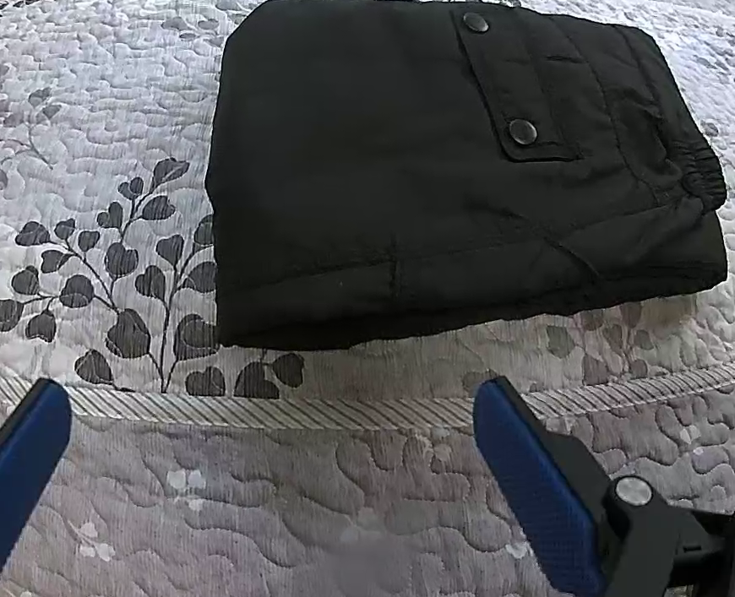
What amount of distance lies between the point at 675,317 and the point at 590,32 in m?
0.202

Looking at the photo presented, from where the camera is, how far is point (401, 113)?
27.4 cm

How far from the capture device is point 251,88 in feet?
0.910

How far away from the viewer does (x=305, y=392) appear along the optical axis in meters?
0.270

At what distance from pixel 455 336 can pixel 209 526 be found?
0.546ft

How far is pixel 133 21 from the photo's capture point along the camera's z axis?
1.324ft

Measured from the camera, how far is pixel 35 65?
1.203ft

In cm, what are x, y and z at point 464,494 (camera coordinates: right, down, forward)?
(5.3, 10.1, 25.5)

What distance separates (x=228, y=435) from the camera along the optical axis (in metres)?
0.255

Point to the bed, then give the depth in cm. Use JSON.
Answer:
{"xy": [185, 535], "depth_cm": 22.8}

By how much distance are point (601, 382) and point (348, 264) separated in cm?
17.3

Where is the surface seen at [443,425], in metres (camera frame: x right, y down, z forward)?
(0.041, 0.067, 0.271)

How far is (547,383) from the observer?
288mm

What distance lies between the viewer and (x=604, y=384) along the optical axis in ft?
0.956

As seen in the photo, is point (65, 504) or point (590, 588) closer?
point (590, 588)

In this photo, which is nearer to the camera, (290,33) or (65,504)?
(65,504)

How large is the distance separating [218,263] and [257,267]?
23 mm
